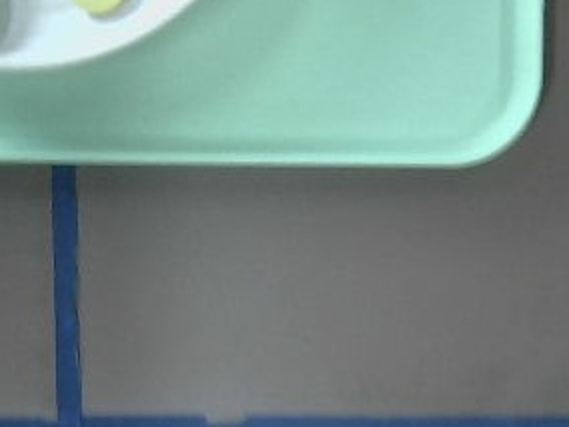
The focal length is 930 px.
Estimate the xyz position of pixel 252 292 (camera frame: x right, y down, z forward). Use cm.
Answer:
(-1.2, 3.1, 37.3)

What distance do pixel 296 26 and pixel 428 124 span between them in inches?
2.48

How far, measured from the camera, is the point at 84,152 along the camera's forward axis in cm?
36.9

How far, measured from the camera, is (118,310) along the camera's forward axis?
37.9 cm

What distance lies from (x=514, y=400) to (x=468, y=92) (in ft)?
0.409

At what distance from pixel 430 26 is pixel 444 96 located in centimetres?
2.7

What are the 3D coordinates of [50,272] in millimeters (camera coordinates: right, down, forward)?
(-91, 24, 381)

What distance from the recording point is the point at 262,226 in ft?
1.218

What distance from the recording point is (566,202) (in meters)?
0.358

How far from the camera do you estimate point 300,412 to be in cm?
37.3

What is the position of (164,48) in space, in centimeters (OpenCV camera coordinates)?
(-4.5, -6.3, 37.0)

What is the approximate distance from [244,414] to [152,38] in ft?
0.497

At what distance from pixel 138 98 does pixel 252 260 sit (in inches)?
2.99

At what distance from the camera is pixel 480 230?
0.362 meters

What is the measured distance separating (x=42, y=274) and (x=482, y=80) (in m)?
0.189

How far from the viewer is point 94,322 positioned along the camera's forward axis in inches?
14.97

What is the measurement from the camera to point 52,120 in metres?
0.376

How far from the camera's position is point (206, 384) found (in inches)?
14.83
